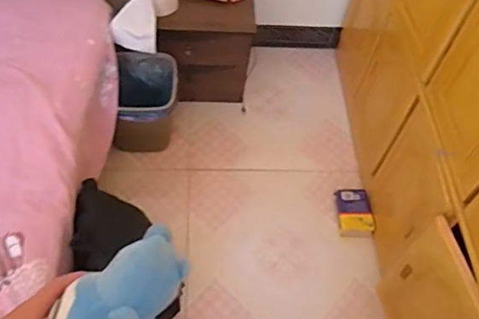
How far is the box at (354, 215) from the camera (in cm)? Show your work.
Edge pixels: (355, 188), (355, 235)
Real size ≈ 15.0 cm
Size in pixels = 235 − 188 = 47 px
Focal length ≈ 510 px
Distance = focal length × real size ÷ size in pixels = 510 × 15.0 ÷ 47 = 162.8 cm
